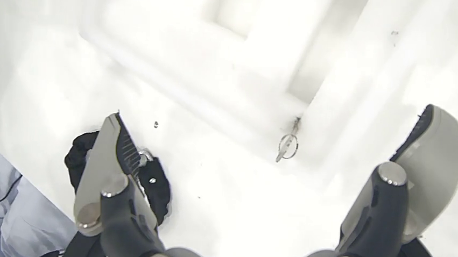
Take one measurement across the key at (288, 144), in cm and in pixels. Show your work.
Real size ~ 3.7 cm
Endpoints: (285, 159), (295, 119)
Size in pixels = sqrt((295 - 285)**2 + (159 - 119)**2) = 41 px
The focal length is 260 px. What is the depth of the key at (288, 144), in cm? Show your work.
Depth = focal length * real size / size in pixels = 260 * 3.7 / 41 = 23.5 cm
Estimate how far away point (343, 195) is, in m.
0.25
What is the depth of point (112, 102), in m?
0.34
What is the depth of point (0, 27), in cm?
40.0
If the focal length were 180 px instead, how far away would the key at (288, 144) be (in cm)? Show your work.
Depth = focal length * real size / size in pixels = 180 * 3.7 / 41 = 16.2 cm
